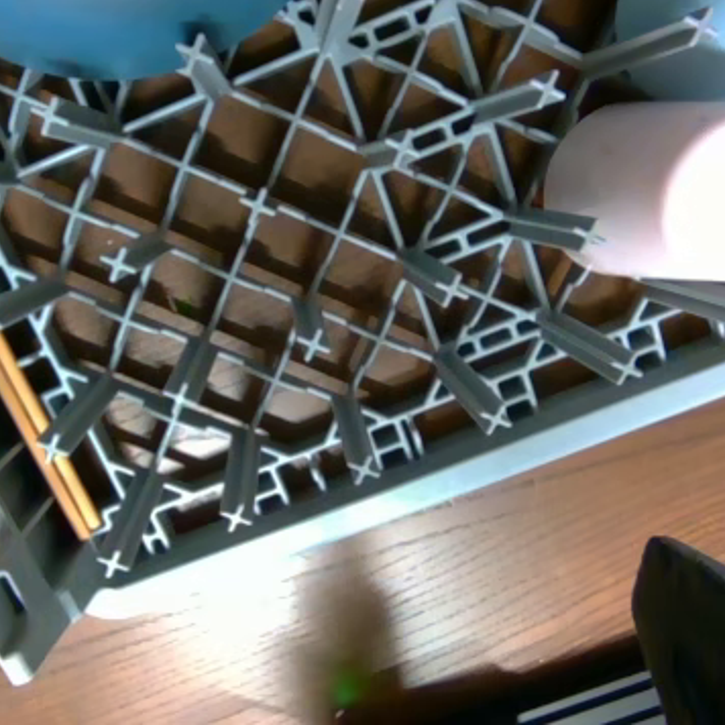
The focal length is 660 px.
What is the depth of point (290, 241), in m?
0.318
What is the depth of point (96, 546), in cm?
34.3
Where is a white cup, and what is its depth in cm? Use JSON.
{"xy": [701, 178], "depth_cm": 21.3}
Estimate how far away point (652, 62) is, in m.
0.259
